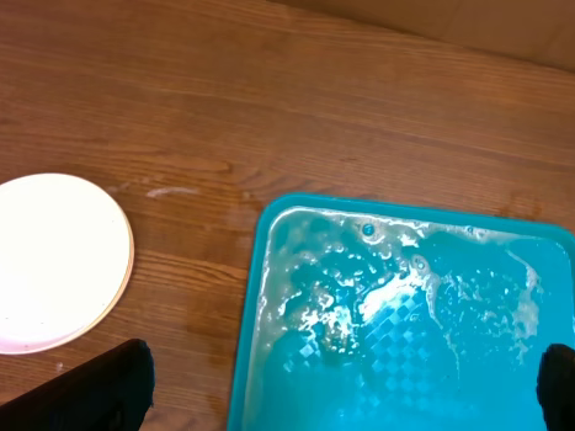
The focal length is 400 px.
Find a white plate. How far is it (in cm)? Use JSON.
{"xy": [42, 243], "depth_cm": 43.0}
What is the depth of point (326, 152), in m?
0.51
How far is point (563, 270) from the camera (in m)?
0.51
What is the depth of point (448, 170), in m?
0.53
